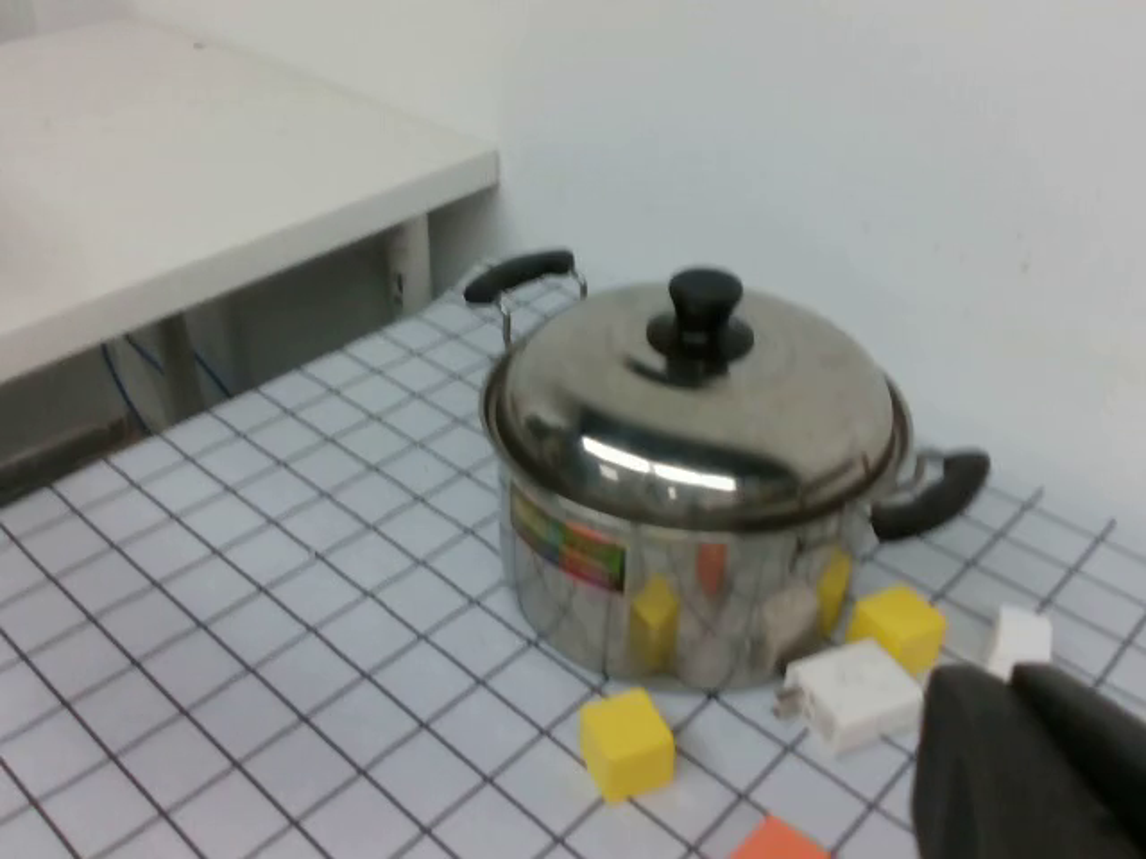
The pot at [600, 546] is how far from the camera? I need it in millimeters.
505 millimeters

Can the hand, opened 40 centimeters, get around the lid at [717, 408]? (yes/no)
Yes

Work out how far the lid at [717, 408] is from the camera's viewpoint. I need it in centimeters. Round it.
50 centimeters

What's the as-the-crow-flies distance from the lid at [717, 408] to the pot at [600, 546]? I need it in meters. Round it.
0.08 meters

